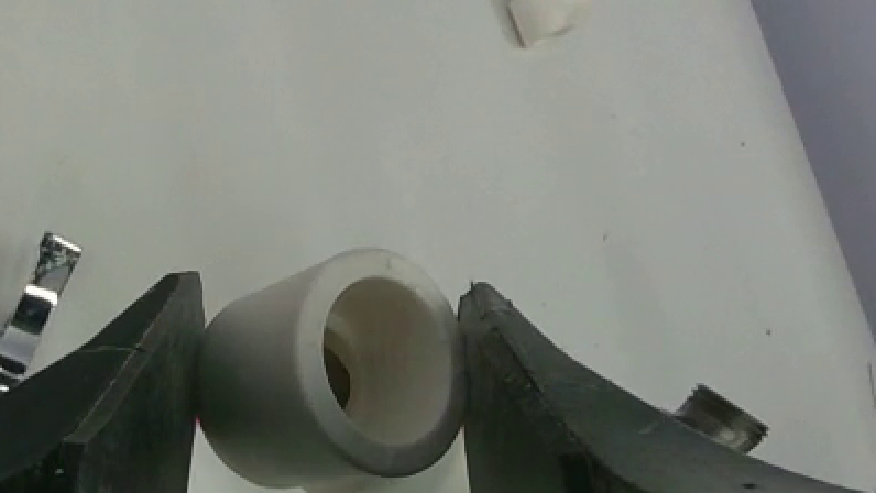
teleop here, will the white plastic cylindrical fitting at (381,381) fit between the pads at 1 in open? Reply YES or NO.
NO

